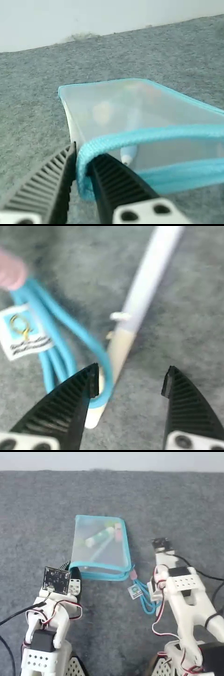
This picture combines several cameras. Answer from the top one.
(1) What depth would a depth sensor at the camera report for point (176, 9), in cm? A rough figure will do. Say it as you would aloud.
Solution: forty-two centimetres
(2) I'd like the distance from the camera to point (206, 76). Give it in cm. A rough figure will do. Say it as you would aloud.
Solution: thirty centimetres
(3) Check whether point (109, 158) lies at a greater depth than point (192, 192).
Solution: nope
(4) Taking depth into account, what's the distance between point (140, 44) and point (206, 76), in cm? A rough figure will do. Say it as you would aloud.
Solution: thirteen centimetres
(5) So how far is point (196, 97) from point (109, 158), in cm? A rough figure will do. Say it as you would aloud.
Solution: nineteen centimetres
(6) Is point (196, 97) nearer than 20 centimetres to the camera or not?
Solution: nope
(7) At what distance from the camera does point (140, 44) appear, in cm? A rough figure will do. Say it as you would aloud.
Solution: thirty-seven centimetres
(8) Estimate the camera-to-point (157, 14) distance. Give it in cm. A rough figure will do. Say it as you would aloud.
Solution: forty-two centimetres
